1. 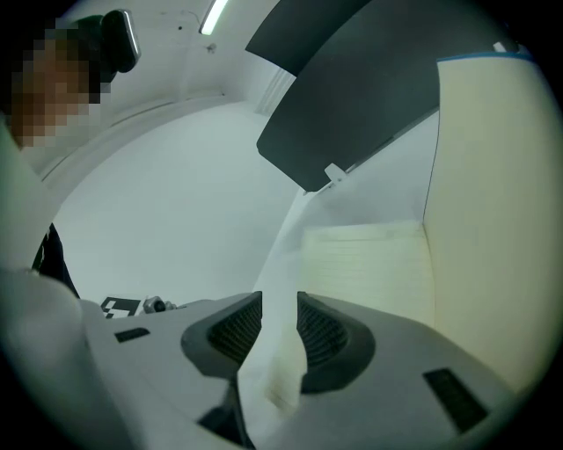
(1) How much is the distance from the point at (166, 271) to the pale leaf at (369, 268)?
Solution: 0.643 metres
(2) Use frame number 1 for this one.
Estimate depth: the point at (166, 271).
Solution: 0.421 metres
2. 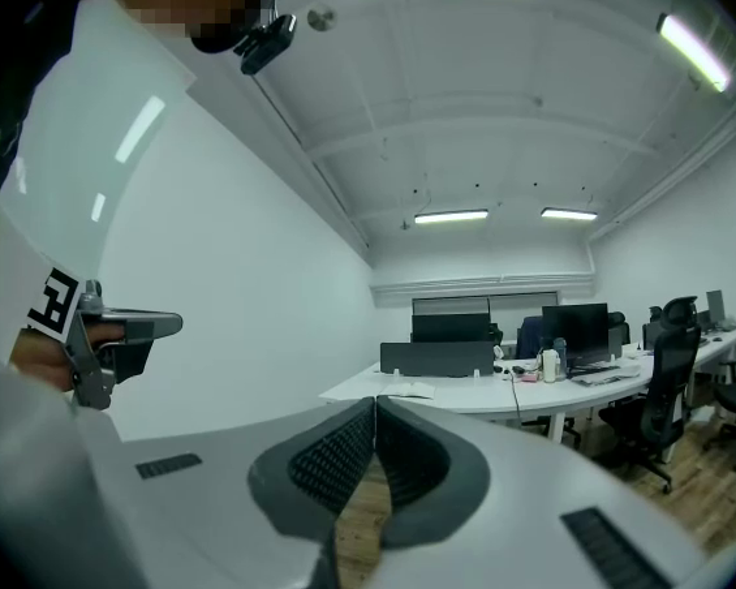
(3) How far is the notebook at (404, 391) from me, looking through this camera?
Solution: 1.022 metres
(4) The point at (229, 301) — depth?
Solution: 1.108 metres
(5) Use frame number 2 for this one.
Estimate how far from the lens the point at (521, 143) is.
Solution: 1.879 metres
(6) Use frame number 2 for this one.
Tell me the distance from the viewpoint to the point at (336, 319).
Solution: 2.612 metres
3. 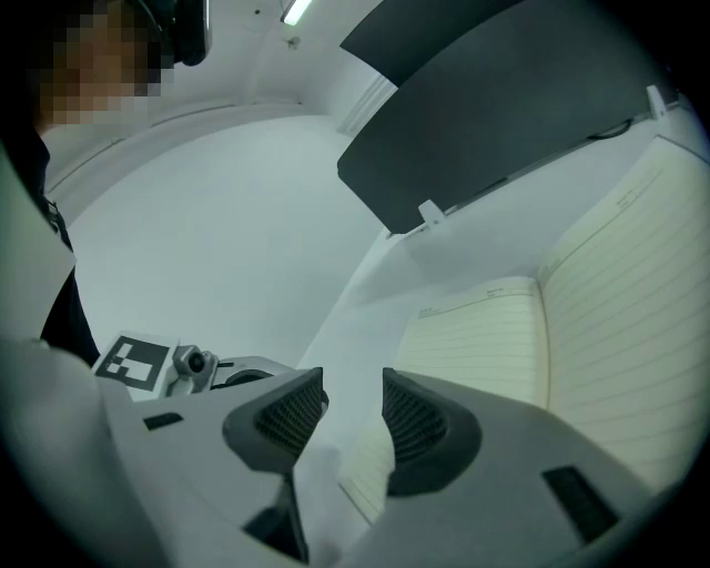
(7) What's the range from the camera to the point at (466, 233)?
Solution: 0.243 metres
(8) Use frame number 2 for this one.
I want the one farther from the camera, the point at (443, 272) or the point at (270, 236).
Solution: the point at (443, 272)
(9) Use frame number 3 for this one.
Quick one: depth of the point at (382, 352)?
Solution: 0.219 metres
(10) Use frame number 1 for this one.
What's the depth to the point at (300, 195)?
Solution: 0.651 metres
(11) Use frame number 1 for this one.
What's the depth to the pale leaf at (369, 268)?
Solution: 0.145 metres
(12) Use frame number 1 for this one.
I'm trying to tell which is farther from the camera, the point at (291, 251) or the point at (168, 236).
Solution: the point at (168, 236)
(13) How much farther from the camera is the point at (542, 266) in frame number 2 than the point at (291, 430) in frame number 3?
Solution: 3.269 metres
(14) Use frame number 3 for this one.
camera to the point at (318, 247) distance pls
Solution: 0.612 metres
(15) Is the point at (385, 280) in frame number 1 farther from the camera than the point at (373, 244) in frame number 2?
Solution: no
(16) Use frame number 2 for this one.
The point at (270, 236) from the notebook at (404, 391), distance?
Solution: 1.522 metres
